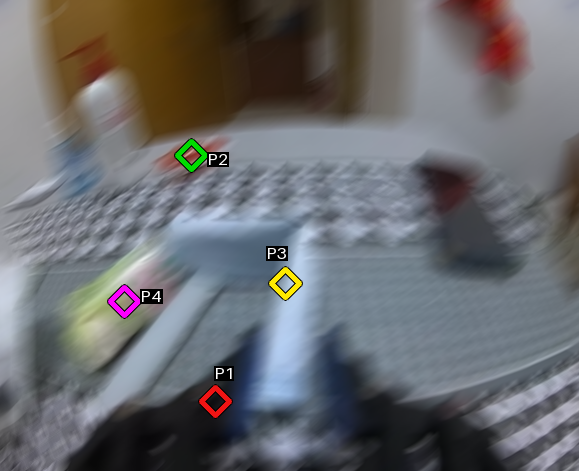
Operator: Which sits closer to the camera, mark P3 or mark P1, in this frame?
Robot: Mark P1
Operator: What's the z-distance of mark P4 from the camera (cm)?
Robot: 12.6 cm
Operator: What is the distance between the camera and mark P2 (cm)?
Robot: 28.2 cm
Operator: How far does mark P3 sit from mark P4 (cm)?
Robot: 9.2 cm
